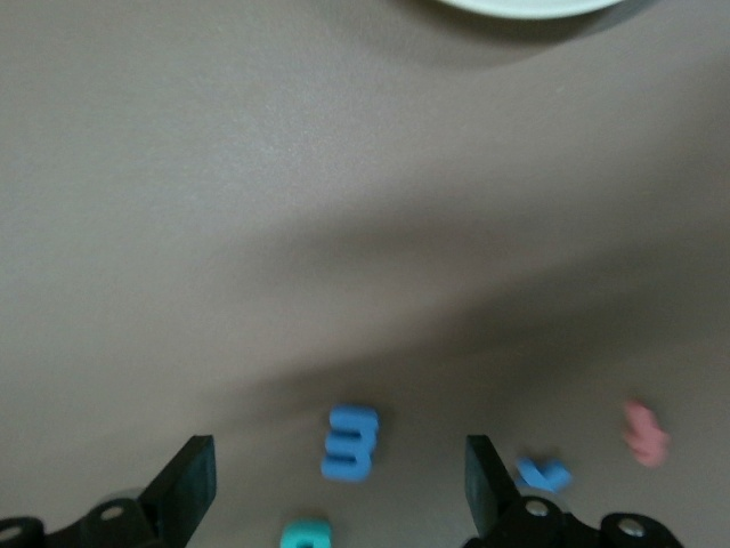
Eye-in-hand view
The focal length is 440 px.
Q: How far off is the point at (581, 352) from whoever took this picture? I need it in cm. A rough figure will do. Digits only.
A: 22
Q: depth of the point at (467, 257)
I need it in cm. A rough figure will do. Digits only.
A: 21
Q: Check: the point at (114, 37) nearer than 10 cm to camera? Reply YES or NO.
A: NO.
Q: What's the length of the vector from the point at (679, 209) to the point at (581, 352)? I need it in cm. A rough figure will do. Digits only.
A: 8
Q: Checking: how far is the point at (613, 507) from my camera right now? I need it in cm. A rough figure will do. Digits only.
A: 24
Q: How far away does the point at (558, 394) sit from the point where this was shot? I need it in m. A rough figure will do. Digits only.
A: 0.23
